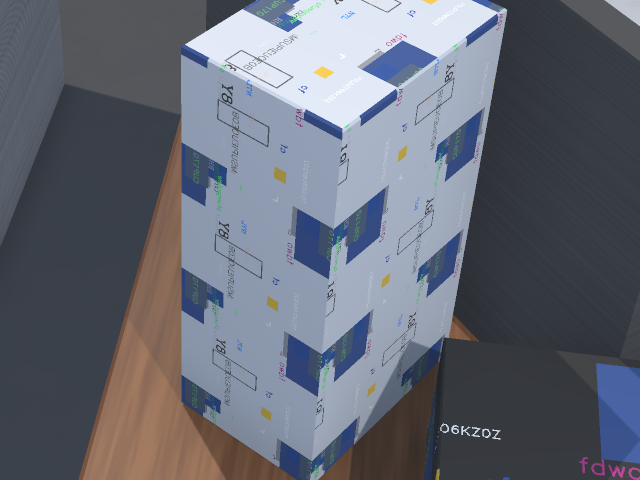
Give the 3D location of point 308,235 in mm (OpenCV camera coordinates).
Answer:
(-4, -1, 456)

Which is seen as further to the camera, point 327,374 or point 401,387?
point 401,387

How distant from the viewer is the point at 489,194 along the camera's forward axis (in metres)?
0.55

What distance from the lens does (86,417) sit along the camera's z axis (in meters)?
1.54

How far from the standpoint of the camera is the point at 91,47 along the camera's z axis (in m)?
2.05

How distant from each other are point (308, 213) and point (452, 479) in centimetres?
10.0

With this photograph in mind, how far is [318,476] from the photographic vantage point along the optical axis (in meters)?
0.54

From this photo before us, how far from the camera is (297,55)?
0.45m

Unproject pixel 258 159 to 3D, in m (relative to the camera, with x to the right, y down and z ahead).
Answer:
(-0.019, -0.025, 0.452)

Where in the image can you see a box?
(326, 211)

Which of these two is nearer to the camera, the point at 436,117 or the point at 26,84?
the point at 436,117

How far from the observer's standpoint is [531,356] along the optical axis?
0.51 metres

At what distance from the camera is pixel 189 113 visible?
0.46 m

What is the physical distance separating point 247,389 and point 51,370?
110.0cm

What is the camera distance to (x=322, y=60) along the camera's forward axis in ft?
1.46

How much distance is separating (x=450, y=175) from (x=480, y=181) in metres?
0.06

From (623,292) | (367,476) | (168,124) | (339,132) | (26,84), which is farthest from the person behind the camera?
(168,124)

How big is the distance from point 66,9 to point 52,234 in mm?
494
